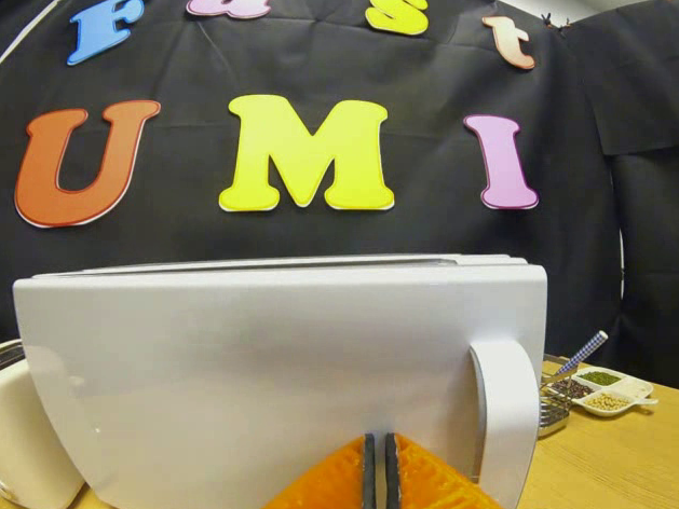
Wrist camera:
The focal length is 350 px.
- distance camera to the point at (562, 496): 18.4 cm
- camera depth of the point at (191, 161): 57.8 cm
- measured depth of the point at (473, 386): 12.6 cm
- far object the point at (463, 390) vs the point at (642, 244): the point at (642, 244)
